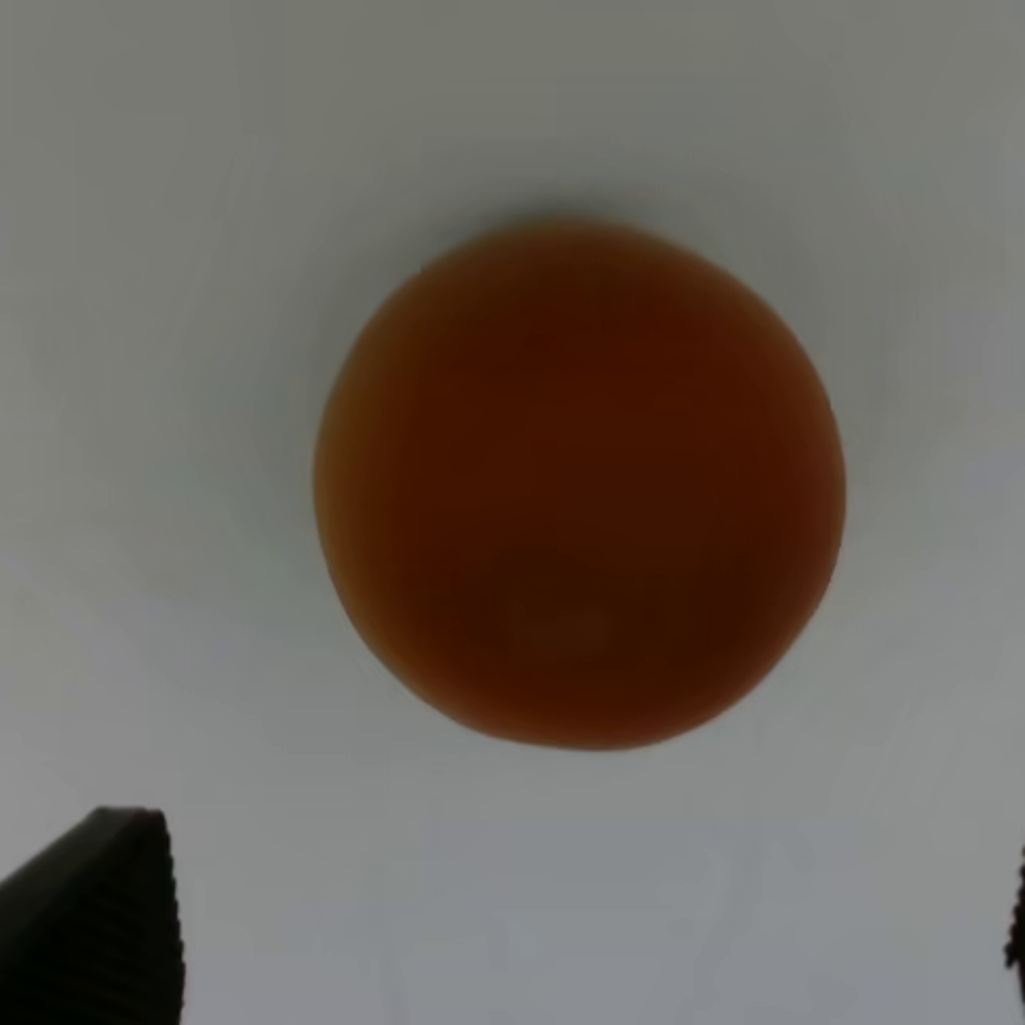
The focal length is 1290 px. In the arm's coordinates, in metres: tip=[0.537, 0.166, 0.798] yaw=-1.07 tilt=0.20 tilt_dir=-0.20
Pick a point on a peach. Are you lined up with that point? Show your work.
Peach: pixel (579, 483)
Going straight down, the gripper lands at: (565, 719)
Error right in the picture ~ 0.001 m
Error up in the picture ~ 0.029 m
Picture right, in the arm's axes = (cos(yaw), sin(yaw)) = (cos(-1.07), sin(-1.07)) = (0.480, -0.877)
Picture up, in the arm's axes = (-sin(yaw), cos(yaw)) = (0.877, 0.480)
Move = error right * picture right + error up * picture up = 0.001 * (0.480, -0.877) + 0.029 * (0.877, 0.480) = (0.026, 0.013) m
Target = tip + move = (0.537, 0.166) + (0.026, 0.013) = (0.563, 0.179) m
Length of the move = sqrt(0.026**2 + 0.013**2) = 0.029 m
Lined up (within 0.02 m)? 0.029 >= 0.02, so no
